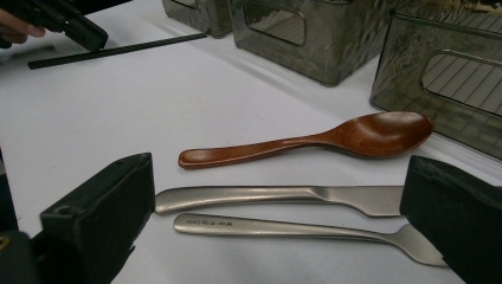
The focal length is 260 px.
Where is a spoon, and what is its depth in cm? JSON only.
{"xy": [379, 135], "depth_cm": 18.0}
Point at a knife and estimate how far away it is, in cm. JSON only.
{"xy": [375, 200], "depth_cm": 15.8}
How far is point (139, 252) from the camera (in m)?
0.154
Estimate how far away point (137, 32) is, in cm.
39.4
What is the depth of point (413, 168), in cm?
8.1
